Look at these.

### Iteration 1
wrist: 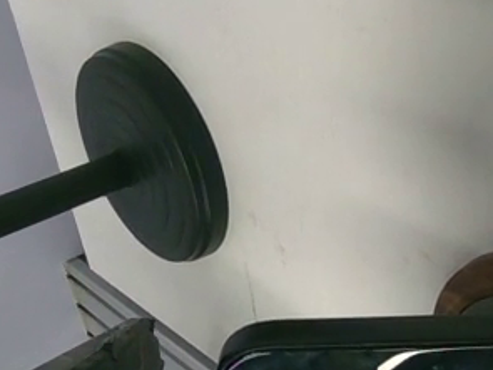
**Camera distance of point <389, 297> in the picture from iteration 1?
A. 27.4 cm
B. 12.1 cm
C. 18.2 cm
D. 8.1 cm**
A.

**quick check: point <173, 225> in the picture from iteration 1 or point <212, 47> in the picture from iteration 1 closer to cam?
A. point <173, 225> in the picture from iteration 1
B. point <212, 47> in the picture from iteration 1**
B.


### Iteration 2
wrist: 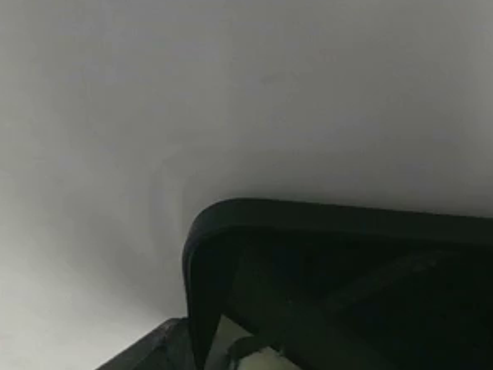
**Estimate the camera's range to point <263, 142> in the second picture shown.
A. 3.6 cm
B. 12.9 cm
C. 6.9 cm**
B.

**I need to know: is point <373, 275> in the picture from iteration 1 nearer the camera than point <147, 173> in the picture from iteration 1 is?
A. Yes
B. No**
A.

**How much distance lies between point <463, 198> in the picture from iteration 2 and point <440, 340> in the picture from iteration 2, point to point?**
3.0 cm.

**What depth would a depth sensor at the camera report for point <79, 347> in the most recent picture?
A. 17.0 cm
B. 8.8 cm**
A.

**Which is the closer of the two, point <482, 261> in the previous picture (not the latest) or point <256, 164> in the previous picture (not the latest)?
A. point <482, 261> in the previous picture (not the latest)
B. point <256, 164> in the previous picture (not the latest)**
A.

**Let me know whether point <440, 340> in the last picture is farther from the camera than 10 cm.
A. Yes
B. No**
A.

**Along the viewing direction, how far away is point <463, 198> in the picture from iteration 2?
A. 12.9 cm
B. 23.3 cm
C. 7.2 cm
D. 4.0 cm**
A.

